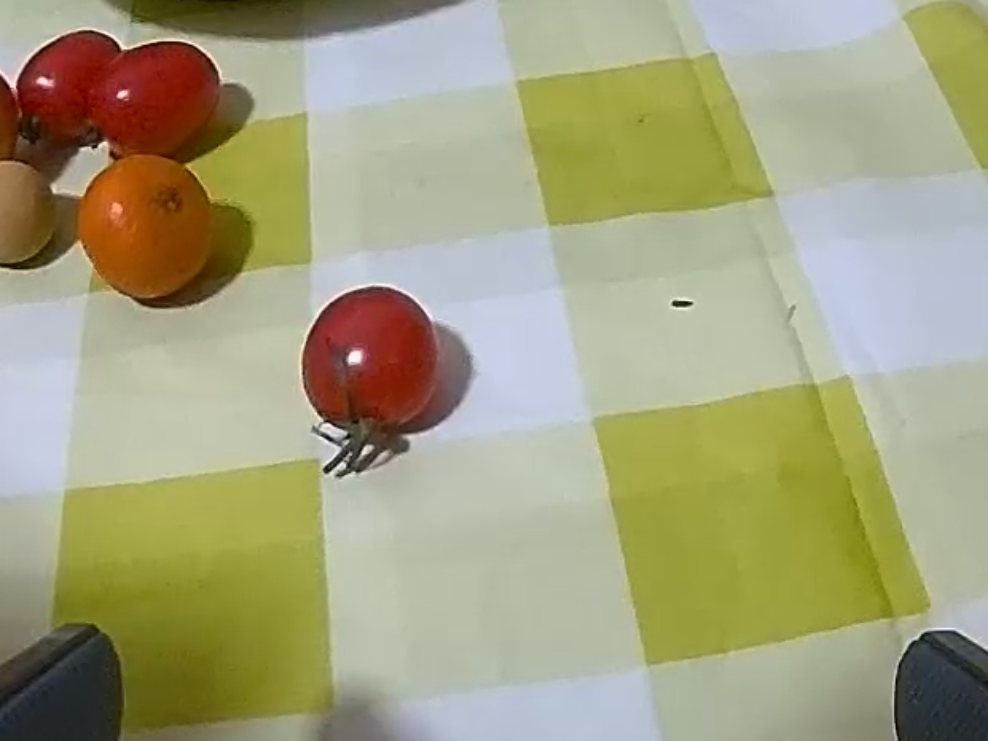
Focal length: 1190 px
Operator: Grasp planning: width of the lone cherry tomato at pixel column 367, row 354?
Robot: 2.7 centimetres
